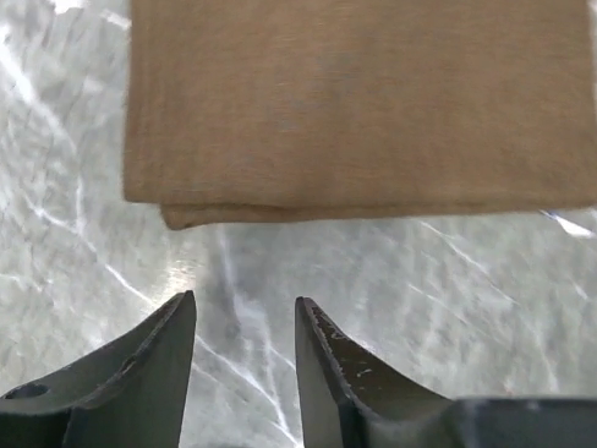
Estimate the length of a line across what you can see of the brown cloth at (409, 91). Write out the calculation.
Real span ~ 24.8 cm
Opposite edges: (130, 91), (593, 91)
Span in the image = 593 - 130 = 463 px
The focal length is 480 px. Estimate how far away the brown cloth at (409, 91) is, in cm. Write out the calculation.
Depth = focal length * real span / span in the image = 480 * 24.8 / 463 = 25.7 cm
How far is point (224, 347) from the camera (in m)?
0.248
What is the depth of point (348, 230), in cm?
25.3
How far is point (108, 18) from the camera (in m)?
0.250
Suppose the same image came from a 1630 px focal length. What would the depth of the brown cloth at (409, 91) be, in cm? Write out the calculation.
Depth = focal length * real span / span in the image = 1630 * 24.8 / 463 = 87.3 cm
